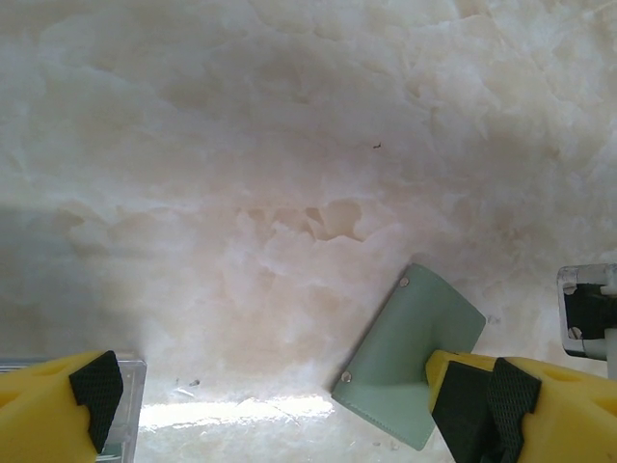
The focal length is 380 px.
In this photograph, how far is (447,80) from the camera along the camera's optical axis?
276mm

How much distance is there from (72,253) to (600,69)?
0.447 metres

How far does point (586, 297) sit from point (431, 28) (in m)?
0.208

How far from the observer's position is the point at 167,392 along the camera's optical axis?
208mm

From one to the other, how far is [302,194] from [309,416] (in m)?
0.141

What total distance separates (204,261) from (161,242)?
0.026 m

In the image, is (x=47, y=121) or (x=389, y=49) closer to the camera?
(x=47, y=121)

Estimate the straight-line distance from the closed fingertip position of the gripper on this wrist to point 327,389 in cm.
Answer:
16.7

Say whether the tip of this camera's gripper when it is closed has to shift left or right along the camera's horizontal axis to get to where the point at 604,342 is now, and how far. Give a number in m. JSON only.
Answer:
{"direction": "right", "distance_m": 0.122}

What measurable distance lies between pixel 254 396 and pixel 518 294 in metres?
0.228

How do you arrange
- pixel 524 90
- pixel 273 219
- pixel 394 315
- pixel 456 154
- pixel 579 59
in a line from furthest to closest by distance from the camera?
1. pixel 579 59
2. pixel 524 90
3. pixel 456 154
4. pixel 394 315
5. pixel 273 219

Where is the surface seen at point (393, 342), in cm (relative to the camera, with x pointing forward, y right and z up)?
(24.6, 6.0, -7.0)

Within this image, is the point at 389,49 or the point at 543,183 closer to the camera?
the point at 389,49

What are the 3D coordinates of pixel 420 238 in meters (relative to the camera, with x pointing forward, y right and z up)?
(0.271, 0.085, -0.003)

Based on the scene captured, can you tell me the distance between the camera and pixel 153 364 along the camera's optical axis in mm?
205

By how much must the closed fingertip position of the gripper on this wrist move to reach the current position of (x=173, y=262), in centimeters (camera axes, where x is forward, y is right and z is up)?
(11.4, -7.1, 1.9)

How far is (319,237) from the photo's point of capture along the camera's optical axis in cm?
24.1

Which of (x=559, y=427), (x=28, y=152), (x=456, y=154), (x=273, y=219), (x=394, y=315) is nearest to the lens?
(x=559, y=427)

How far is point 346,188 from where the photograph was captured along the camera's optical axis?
247 millimetres

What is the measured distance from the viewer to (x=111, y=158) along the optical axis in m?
0.194

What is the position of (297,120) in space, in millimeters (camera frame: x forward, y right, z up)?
(232, -3, 70)

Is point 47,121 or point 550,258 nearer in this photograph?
point 47,121

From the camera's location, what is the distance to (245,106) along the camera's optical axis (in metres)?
0.220

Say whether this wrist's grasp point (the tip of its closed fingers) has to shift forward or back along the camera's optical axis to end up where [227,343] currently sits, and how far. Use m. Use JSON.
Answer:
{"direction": "forward", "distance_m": 0.126}

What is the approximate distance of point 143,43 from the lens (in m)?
0.198

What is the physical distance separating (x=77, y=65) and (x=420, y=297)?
0.239 m

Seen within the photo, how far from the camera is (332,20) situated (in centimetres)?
23.9
